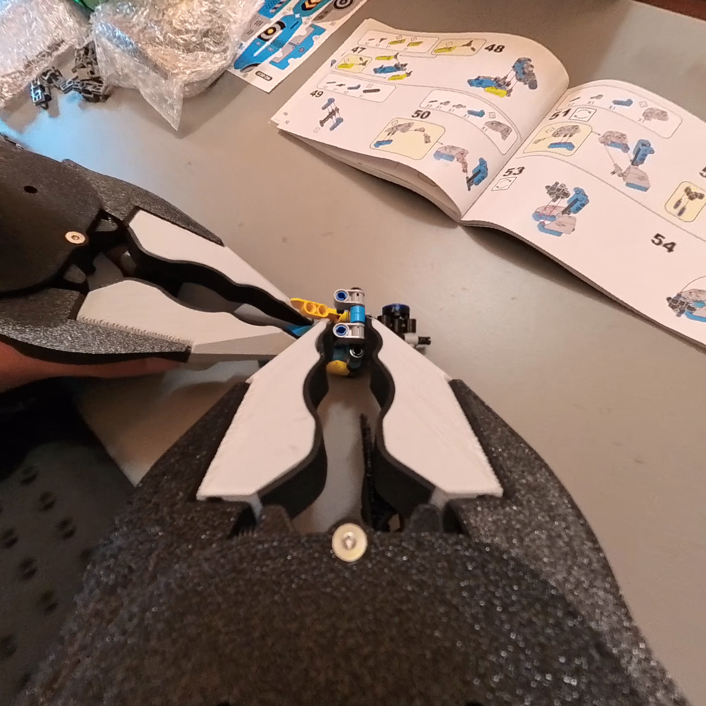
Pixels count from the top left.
1. The spot at pixel <704, 28> closer than 13 cm to the lens?
no
2. what is distance of the spot at pixel <683, 623> to the camera
I need it in cm. No need to be exact.
13
3. I'd like to know the distance between the spot at pixel <659, 506> and the spot at pixel <328, 102>. I need it in cm. No need to be exact.
33
